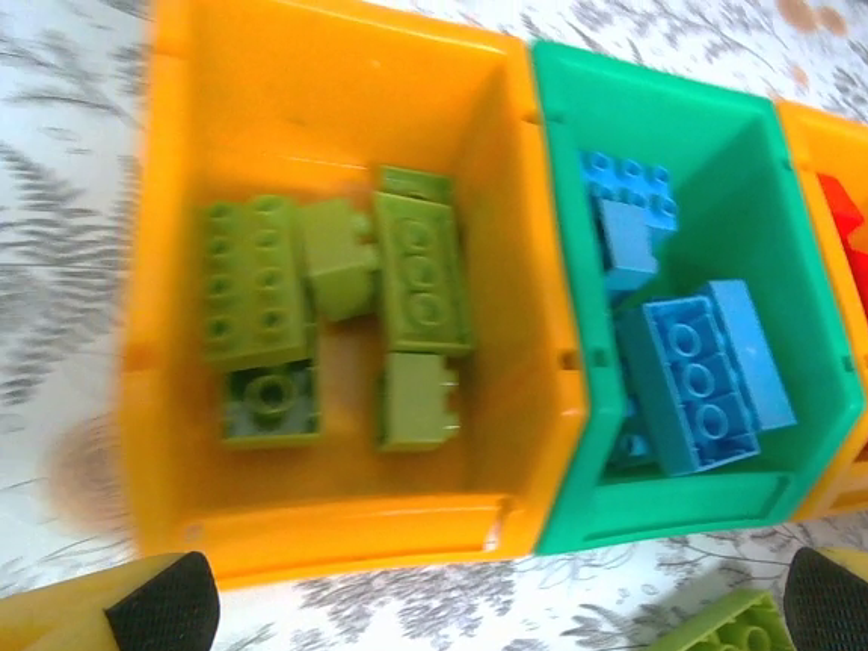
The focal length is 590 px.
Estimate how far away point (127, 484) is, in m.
0.139
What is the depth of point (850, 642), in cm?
7.8
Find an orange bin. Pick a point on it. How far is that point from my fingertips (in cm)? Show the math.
Where the fingertips would meet: at (499, 578), depth ~ 9.4 cm
Orange bin: at (283, 97), depth ~ 21.6 cm
Ahead = object depth - fingertip depth = 21.6 - 9.4 = 12.2 cm
Right of the fingertips ~ -7.8 cm
Down from the fingertips ~ -13.3 cm
Straight-line distance = sqrt(ahead**2 + right**2 + down**2) = sqrt(12.2**2 + (-7.8)**2 + (-13.3)**2) = 19.7 cm
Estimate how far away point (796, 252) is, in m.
0.239
